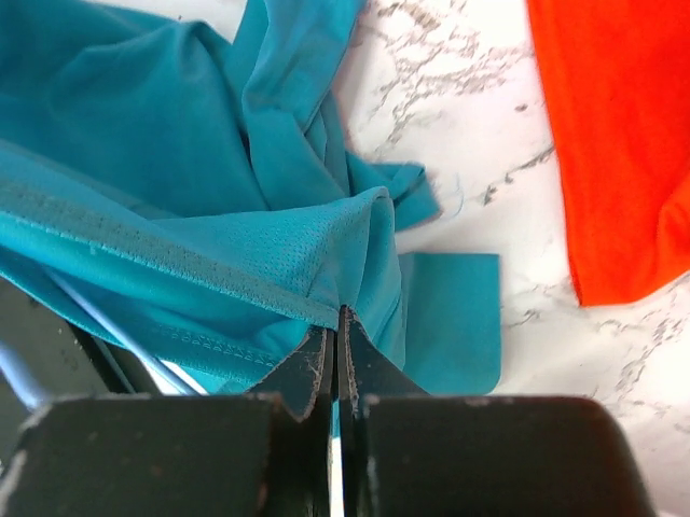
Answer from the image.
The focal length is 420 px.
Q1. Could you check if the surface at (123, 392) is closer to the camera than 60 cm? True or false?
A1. True.

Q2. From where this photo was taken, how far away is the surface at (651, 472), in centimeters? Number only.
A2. 26.2

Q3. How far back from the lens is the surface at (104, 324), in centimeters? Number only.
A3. 14.6

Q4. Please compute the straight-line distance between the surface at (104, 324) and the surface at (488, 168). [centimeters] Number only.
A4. 22.7

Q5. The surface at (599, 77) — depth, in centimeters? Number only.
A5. 24.8

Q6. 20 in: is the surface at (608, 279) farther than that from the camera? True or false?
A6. False.

